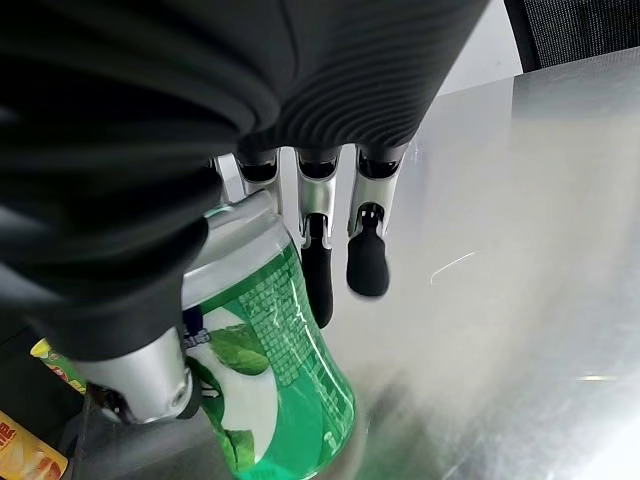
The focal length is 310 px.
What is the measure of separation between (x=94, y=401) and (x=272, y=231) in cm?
6.4

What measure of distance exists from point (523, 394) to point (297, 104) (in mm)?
130

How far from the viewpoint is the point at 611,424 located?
102 millimetres

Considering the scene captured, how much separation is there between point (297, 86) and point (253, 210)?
0.037 m

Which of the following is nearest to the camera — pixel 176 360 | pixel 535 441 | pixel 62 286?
pixel 62 286

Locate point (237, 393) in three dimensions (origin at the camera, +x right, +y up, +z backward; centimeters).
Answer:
(-2.1, -4.2, -9.7)

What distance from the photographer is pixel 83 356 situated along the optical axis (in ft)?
0.207

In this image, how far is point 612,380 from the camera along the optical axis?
11.1cm

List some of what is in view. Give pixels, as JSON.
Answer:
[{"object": "can", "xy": [271, 371]}]

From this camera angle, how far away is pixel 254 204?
0.096 metres

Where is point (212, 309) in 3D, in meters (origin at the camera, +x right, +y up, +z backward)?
(-0.026, -0.015, -0.089)

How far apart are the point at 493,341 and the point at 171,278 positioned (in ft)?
0.451

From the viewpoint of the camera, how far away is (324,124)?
8.5 centimetres

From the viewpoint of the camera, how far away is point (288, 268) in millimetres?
100

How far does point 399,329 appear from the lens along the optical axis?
0.539ft

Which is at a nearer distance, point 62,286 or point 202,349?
point 62,286

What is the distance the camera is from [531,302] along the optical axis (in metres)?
0.148

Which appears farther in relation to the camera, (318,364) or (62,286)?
(318,364)
